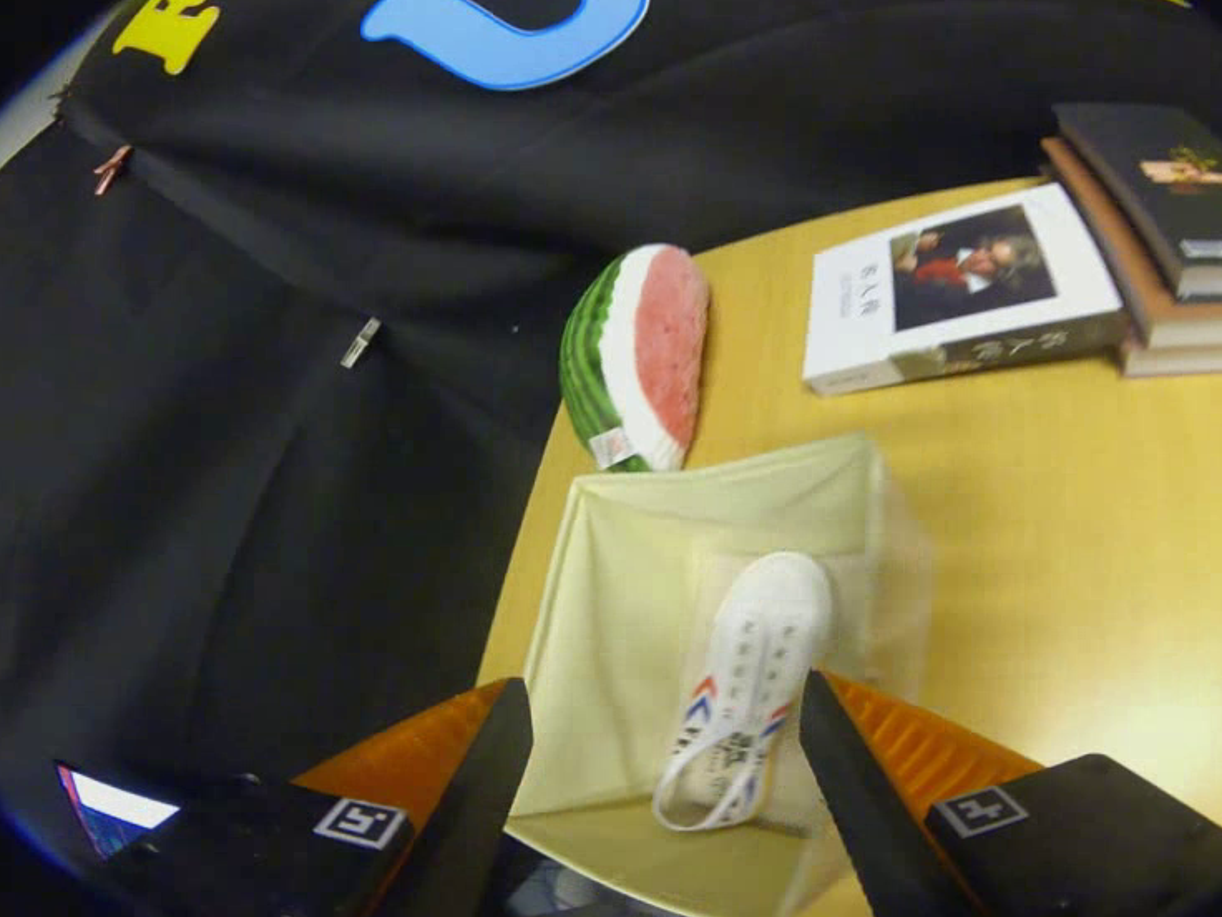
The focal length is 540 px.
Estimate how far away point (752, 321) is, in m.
0.591
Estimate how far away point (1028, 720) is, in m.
0.256
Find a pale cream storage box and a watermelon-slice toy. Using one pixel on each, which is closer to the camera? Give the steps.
Pale cream storage box: pixel (628, 587), depth ≈ 39.5 cm
Watermelon-slice toy: pixel (640, 354), depth ≈ 48.8 cm
Compare the depths: 39.5 < 48.8
Closer to the camera: pale cream storage box
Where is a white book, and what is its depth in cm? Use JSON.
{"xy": [960, 288], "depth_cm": 36.0}
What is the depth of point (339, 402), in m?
0.876
